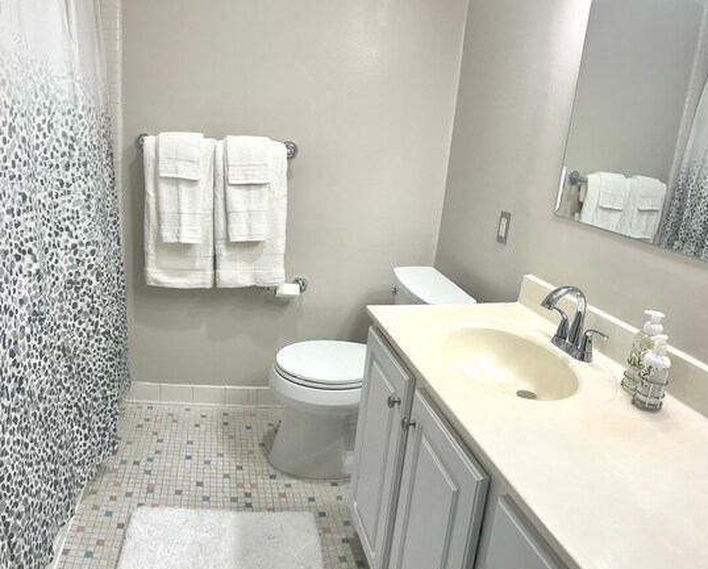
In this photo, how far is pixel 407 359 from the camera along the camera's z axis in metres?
1.37

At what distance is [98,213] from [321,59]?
110cm

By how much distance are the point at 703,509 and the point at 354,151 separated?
6.16ft

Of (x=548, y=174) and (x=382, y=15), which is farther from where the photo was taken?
(x=382, y=15)

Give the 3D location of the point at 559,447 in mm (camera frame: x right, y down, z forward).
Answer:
(375, 298, 1022)

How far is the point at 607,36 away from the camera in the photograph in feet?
5.03

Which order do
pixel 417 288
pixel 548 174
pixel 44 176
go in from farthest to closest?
pixel 417 288
pixel 548 174
pixel 44 176

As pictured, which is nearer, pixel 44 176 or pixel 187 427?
pixel 44 176

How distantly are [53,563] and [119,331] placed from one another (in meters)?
0.83

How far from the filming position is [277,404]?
271 centimetres

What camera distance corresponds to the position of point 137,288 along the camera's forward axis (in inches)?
96.9

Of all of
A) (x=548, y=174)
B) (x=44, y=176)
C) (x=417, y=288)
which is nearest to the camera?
(x=44, y=176)

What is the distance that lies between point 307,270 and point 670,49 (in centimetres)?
162

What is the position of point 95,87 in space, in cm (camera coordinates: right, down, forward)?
(-90, -69, 192)

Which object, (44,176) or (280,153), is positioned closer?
(44,176)

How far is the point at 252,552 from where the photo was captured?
1809 millimetres

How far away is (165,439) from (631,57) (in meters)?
2.19

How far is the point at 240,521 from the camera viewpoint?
6.38ft

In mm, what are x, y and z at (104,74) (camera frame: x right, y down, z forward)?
(-924, -779, 2050)

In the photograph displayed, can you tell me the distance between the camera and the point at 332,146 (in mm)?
2410

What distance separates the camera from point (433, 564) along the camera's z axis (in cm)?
119

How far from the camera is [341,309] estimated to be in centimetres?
263

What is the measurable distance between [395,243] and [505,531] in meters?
1.75
